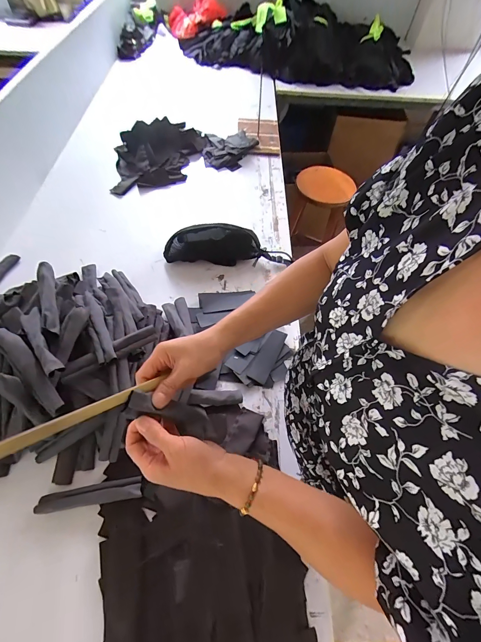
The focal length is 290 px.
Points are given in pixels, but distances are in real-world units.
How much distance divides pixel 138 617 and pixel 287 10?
236.6 centimetres

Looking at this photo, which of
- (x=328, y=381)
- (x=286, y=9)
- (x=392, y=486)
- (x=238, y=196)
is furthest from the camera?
(x=286, y=9)

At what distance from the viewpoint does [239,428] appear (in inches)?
24.45

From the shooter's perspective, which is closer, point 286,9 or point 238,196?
point 238,196

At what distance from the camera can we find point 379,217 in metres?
0.290

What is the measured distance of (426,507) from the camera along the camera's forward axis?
215mm

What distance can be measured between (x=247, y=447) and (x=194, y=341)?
1.008ft

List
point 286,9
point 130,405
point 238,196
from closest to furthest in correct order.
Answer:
point 130,405, point 238,196, point 286,9

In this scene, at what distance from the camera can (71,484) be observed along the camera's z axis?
563mm

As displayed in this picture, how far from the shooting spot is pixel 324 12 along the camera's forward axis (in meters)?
1.673

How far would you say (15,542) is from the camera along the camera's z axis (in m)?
0.515

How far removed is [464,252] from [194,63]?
2.206 meters

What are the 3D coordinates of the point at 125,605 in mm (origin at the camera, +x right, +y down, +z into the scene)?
(-183, 453, 470)

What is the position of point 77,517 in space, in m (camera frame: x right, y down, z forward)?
(-0.294, 0.355, 0.533)

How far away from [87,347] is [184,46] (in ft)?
6.847

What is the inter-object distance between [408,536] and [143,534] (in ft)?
1.553

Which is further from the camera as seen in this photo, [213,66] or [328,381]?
[213,66]

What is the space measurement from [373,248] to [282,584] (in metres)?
0.530

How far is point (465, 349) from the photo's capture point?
0.621 ft

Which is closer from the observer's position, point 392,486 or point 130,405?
point 392,486

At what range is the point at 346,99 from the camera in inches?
62.02

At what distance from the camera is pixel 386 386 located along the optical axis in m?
0.247

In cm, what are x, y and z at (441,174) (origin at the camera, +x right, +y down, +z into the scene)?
(16.6, -12.1, 24.3)
